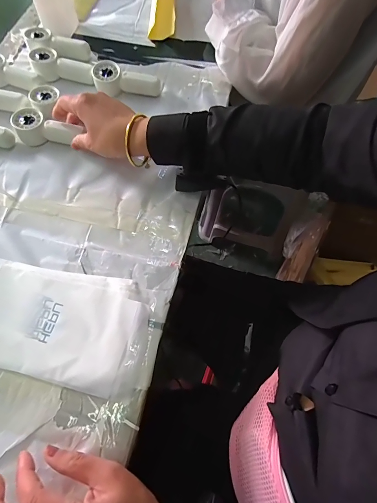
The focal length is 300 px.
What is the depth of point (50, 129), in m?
0.440
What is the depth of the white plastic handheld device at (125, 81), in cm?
49.9
